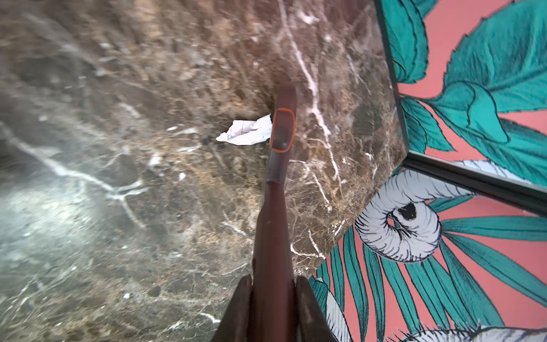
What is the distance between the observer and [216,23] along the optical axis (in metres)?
0.181

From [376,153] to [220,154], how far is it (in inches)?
12.47

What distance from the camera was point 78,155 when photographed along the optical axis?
0.167 metres

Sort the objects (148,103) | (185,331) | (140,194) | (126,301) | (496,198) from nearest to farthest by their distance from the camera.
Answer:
(148,103) < (140,194) < (126,301) < (185,331) < (496,198)

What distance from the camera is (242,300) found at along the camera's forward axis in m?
0.076

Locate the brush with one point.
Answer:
(275, 207)

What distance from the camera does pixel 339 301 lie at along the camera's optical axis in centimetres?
44.1

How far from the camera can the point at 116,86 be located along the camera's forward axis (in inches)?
6.41

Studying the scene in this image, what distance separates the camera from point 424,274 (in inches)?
15.01

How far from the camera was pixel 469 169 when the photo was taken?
40.3 centimetres

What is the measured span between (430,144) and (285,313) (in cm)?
51.9

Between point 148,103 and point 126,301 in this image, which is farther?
point 126,301

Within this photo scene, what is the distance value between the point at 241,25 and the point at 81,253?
10.60 inches

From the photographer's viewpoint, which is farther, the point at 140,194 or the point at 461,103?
the point at 461,103

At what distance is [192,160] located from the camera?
215 mm

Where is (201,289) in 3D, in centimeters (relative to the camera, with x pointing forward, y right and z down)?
(29.0, -10.5, 15.9)

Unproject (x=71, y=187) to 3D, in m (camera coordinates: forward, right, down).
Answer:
(0.172, -0.180, 0.008)

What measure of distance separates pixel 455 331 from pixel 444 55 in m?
0.419
